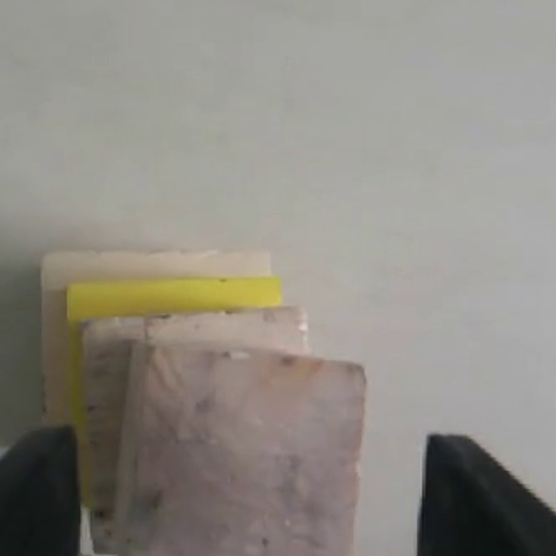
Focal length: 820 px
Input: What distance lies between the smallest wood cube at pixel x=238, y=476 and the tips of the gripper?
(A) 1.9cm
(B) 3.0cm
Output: A
